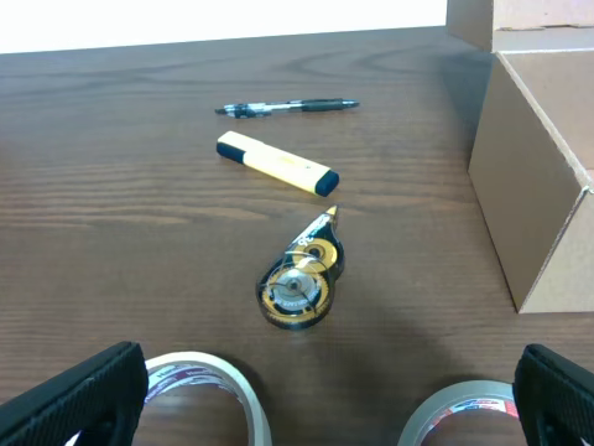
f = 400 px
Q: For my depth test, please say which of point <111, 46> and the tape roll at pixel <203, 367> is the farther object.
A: Point <111, 46>
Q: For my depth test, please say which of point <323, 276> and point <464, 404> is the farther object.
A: Point <323, 276>
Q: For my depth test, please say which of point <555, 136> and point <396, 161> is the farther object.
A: Point <396, 161>
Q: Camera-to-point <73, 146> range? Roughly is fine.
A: 40 cm
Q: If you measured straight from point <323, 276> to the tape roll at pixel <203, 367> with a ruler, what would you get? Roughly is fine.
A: 9 cm
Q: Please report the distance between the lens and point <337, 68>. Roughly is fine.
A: 46 cm
